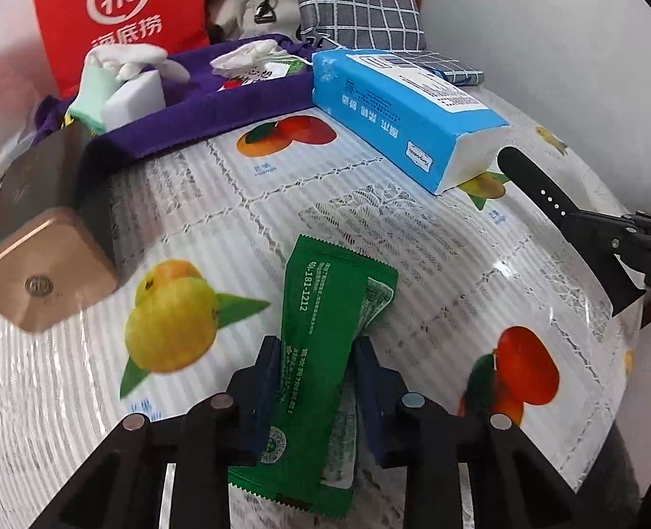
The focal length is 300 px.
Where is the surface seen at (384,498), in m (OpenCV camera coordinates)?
(0.026, 0.097, 0.092)

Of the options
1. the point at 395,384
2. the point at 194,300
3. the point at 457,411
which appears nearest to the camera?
the point at 395,384

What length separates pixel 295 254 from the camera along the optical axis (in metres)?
0.143

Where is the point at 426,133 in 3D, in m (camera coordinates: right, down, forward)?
(0.065, -0.084, 0.169)

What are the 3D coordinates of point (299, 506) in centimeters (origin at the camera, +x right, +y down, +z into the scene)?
(-0.9, 8.6, 7.9)

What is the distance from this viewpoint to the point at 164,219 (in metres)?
0.168

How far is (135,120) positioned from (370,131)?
7.61 inches

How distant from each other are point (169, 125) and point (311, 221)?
0.461 feet

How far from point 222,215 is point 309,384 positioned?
4.56 inches

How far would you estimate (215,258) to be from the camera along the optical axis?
15.4cm

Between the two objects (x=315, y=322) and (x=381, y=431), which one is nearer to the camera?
(x=381, y=431)

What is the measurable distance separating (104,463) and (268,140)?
231mm

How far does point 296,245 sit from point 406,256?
0.062 meters

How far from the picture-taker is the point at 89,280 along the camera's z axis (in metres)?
0.118

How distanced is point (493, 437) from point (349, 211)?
14.7cm

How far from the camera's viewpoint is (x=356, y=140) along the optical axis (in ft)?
0.756

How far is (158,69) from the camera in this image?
22.1 cm

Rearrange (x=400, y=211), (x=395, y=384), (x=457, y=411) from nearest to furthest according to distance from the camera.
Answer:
1. (x=395, y=384)
2. (x=457, y=411)
3. (x=400, y=211)

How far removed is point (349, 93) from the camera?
0.681ft

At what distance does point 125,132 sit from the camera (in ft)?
0.559

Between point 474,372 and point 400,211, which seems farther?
point 400,211

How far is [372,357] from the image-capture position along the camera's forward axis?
0.341 ft

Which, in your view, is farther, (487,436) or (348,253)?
(348,253)
